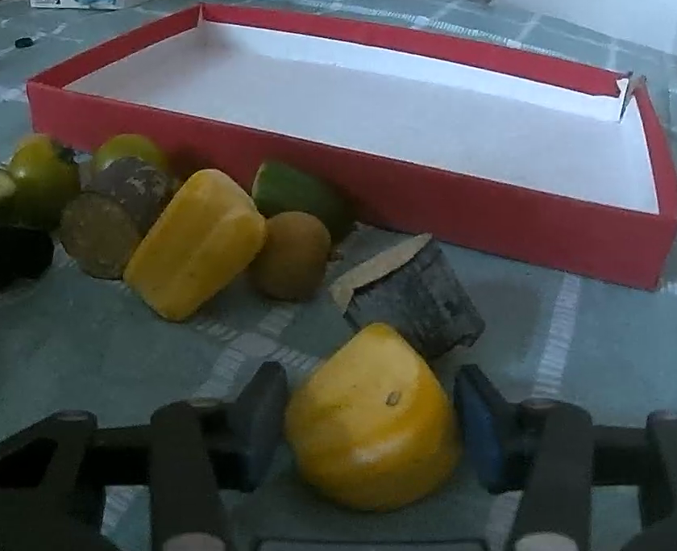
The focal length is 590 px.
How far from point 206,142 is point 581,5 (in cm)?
70.0

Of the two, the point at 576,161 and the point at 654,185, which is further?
the point at 576,161

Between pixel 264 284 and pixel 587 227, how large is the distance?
12.3 cm

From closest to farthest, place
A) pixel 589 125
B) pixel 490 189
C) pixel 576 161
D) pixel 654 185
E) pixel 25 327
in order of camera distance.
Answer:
pixel 25 327, pixel 490 189, pixel 654 185, pixel 576 161, pixel 589 125

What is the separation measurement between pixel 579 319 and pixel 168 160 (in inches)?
7.29

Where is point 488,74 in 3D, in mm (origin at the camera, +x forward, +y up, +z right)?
(377, 133, 100)

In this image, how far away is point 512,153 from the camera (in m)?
0.311

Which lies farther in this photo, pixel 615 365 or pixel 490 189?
pixel 490 189

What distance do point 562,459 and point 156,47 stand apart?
0.378m

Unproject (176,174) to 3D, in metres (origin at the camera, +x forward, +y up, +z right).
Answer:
(0.262, 0.045, -0.073)

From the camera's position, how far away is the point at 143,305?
20.0cm

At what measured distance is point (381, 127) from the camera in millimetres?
326

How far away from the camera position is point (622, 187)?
0.288 metres

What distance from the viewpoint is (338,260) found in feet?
0.758

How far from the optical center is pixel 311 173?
0.787ft

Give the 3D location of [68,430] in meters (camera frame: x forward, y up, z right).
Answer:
(0.084, -0.024, -0.041)

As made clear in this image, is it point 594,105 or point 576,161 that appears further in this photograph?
point 594,105

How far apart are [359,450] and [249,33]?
0.356 meters

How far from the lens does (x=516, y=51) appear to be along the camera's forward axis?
14.51 inches

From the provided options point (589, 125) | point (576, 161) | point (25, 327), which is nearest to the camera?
point (25, 327)

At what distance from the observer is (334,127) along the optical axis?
0.322 m

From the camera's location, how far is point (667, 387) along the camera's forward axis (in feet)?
0.604

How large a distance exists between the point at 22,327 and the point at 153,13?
0.430 meters
